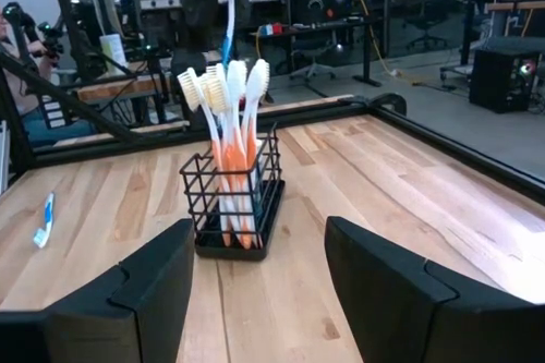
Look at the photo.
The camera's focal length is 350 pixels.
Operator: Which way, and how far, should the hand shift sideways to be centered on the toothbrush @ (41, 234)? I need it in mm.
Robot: Left: 252 mm.
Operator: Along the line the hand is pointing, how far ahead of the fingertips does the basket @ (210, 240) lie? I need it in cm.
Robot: Roughly 24.0 cm.
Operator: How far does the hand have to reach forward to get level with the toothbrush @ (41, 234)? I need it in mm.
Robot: Roughly 293 mm.
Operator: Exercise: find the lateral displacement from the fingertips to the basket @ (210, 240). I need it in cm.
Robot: Left: 3.4 cm.
